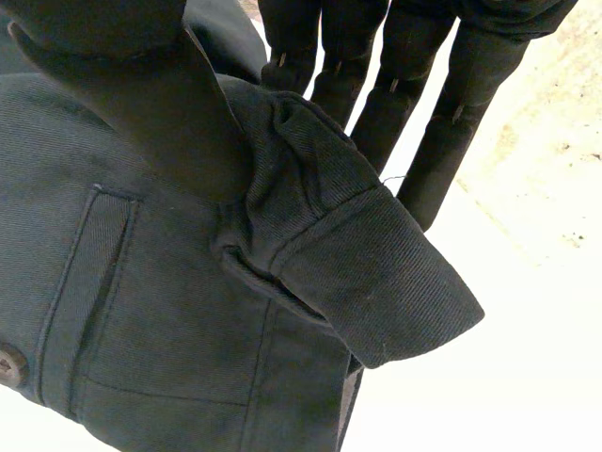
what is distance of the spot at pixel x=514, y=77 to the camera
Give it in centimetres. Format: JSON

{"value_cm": 57.6}

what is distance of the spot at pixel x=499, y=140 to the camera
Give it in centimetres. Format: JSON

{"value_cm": 60.3}

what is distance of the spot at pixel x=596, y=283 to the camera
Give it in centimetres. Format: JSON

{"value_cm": 52.7}

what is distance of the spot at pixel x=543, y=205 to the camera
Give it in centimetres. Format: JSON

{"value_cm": 56.6}

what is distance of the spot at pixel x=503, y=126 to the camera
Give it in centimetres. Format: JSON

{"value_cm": 59.5}

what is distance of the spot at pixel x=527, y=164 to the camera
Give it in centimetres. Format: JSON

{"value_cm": 57.5}

